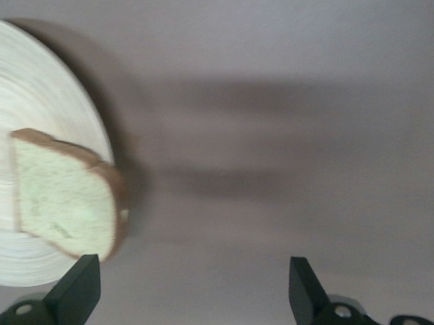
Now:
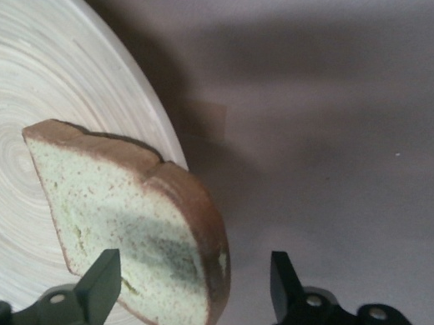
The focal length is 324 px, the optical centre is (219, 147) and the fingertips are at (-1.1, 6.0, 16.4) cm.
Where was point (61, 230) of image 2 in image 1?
[21, 199]
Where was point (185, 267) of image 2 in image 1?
[105, 216]
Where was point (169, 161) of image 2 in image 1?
[105, 160]
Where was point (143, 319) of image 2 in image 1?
[70, 254]
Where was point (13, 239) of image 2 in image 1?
out of view
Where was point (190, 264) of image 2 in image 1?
[108, 214]
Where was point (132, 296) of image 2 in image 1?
[66, 238]
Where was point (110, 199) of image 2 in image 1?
[67, 178]
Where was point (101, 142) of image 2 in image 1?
[66, 146]
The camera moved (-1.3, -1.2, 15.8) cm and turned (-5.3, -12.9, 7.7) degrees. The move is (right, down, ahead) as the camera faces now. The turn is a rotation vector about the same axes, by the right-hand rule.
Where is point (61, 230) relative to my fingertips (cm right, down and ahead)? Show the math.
In image 1: (21, 199)
Lens distortion: small
Corrected for the turn = (21, 199) rotated by (5.3, 12.9, -7.7) degrees = (118, 184)
Shift in x = 118 - 61 = 57 px
Pixels from centre = 118 - 219 = -101 px
Depth = (focal length * move right - pixels from centre * move ahead) / shift = (324 * (-1.3) - (-101) * 15.8) / 57 = (-421.2 - (-1595.8)) / 57 = 1174.6 / 57 = 20.6 cm
Right of the camera = (x - centre x) * depth / focal length = (61 - 219) * 20.6 / 324 = -10.0 cm
Down from the camera = (y - centre y) * depth / focal length = (230 - 147) * 20.6 / 324 = 5.3 cm
From the fingertips = (right, down, depth) - fingertips = (-10.0, 5.3, 20.6) - (-1.1, 6.0, 16.4) = (-8.9, -0.7, 4.2) cm
Between the fingers? no
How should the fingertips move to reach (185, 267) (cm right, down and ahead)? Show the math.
In image 1: (105, 216)
Lens distortion: small
Corrected for the turn = (105, 216) rotated by (5.3, 12.9, -7.7) degrees = (191, 192)
Shift in y = 192 - 267 = -75 px
Pixels from centre = 192 - 147 = 45 px
Depth = (focal length * move down - pixels from centre * move ahead) / shift = (324 * (-1.2) - 45 * 15.8) / (-75) = (-388.8 - 711) / (-75) = -1099.8 / (-75) = 14.7 cm
Right of the camera = (x - centre x) * depth / focal length = (185 - 219) * 14.7 / 324 = -1.5 cm
Down from the camera = (y - centre y) * depth / focal length = (267 - 147) * 14.7 / 324 = 5.4 cm
From the fingertips = (right, down, depth) - fingertips = (-1.5, 5.4, 14.7) - (-1.1, 6.0, 16.4) = (-0.4, -0.6, -1.7) cm
Between the fingers? yes
